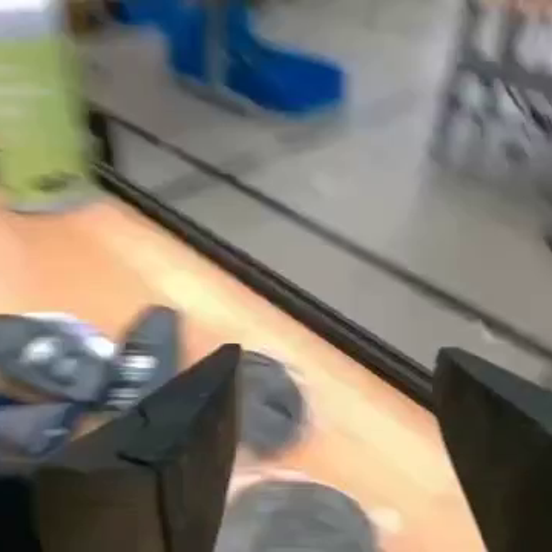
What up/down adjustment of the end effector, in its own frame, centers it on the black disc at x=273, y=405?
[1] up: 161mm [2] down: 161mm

[2] down: 161mm

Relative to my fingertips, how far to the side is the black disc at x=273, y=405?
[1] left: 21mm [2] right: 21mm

[1] left: 21mm

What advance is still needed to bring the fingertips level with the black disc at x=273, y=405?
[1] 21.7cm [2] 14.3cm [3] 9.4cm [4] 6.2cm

[1] 21.7cm

